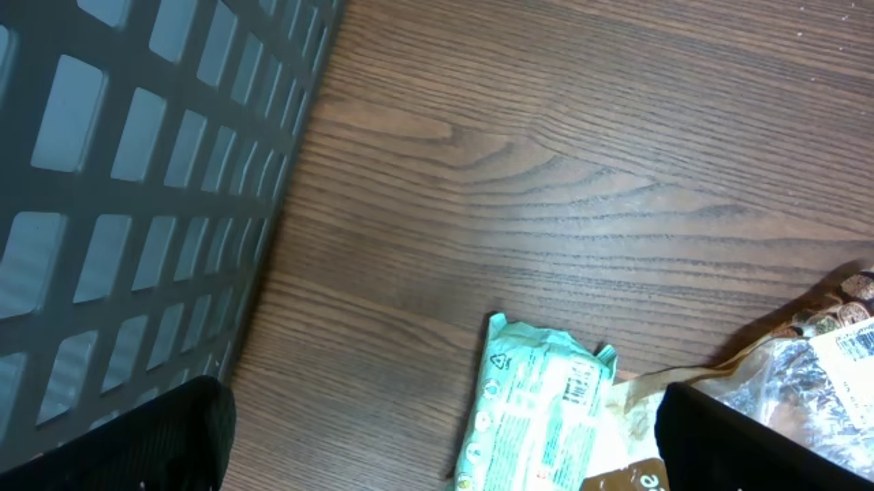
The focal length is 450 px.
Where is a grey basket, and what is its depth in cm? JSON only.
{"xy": [159, 89], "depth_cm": 13.0}
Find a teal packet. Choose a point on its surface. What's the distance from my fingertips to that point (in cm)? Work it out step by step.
Where the fingertips would meet: at (434, 403), depth: about 9.5 cm
Teal packet: at (544, 382), depth: about 25.7 cm
Ahead = object depth - fingertip depth = 25.7 - 9.5 = 16.2 cm
Right of the fingertips: about 6.2 cm
Down from the fingertips: about 4.5 cm
Total distance = sqrt(ahead^2 + right^2 + down^2) = sqrt(16.2^2 + 6.2^2 + 4.5^2) = 17.9 cm
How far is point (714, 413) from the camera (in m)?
0.077
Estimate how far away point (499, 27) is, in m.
0.278
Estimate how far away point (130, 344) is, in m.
0.156
